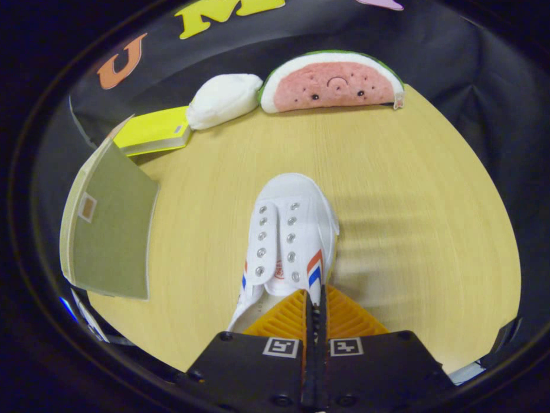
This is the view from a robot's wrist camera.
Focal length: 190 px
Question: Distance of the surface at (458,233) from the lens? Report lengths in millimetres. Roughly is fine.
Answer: ~149 millimetres

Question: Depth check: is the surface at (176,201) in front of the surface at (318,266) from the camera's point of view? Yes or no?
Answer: no

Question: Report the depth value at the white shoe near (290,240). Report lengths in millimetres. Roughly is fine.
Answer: ~151 millimetres

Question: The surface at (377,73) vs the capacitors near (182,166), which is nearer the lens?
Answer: capacitors not visible

